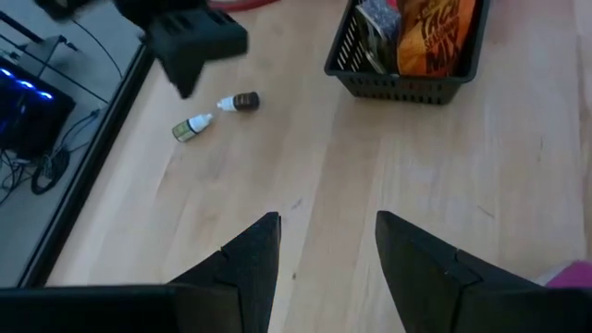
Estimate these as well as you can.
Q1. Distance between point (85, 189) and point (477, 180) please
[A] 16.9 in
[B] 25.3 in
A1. A

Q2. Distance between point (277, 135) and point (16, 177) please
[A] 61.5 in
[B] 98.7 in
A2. B

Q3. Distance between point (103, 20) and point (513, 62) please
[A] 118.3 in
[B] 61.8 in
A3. A

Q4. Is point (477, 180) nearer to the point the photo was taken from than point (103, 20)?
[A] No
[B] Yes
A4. B

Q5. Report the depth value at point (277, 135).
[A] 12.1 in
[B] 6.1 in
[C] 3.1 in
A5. A

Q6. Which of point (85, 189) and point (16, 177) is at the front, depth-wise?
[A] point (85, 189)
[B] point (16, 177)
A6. A

